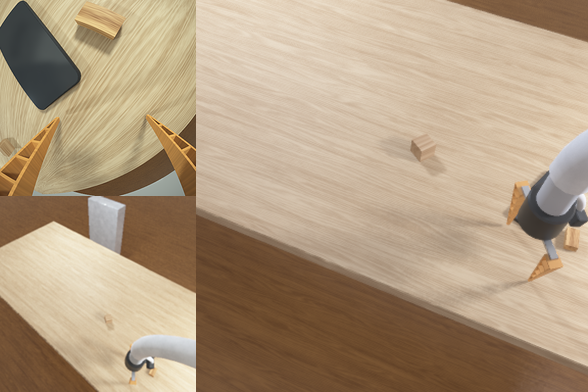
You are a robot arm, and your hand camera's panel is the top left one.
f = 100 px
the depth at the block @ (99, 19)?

2.5 inches

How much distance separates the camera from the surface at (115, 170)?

6.7 inches

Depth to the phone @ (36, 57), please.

3.2 inches

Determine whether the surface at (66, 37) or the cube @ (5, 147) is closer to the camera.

the surface at (66, 37)

